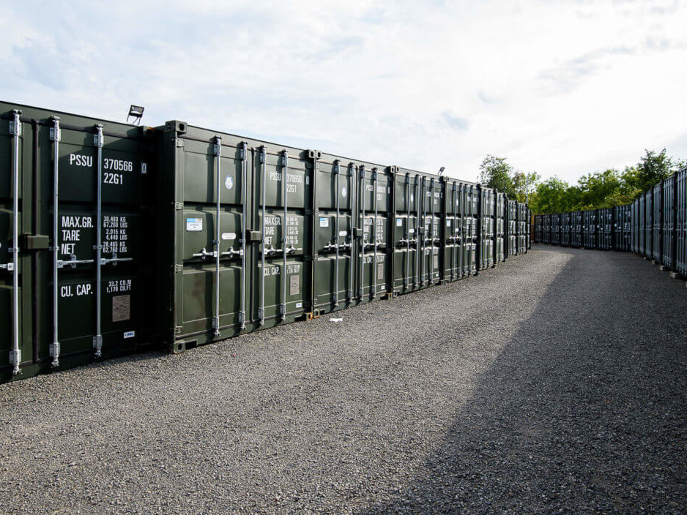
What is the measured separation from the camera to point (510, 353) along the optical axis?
7.13 m

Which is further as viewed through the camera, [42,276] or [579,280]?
[579,280]

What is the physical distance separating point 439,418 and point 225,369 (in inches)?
117

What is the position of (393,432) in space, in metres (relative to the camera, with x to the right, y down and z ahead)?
(0.45, 1.59, 4.50)

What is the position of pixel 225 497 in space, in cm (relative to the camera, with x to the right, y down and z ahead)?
(-83, 167, 343)

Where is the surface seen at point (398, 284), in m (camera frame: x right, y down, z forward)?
(1.48, 0.73, 13.15)

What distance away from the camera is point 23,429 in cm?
451

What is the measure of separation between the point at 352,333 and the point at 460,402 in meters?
3.52

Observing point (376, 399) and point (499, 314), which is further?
point (499, 314)

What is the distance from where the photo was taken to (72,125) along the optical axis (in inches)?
241

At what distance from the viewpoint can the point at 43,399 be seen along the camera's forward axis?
526 centimetres

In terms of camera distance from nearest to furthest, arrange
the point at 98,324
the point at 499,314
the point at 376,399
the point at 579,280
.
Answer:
the point at 376,399 → the point at 98,324 → the point at 499,314 → the point at 579,280

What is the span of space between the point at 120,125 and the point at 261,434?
4.89 metres

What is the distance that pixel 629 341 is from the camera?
786 cm

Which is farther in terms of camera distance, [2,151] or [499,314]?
[499,314]

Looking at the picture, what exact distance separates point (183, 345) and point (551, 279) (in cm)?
1294

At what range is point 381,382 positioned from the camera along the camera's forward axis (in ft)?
19.2

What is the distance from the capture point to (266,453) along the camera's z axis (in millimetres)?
4070

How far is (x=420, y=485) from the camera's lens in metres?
3.63

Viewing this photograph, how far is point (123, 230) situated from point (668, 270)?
734 inches

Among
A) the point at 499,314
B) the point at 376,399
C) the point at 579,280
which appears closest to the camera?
the point at 376,399

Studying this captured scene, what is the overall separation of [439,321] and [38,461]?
7.08 meters

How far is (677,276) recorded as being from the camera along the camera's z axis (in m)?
15.9
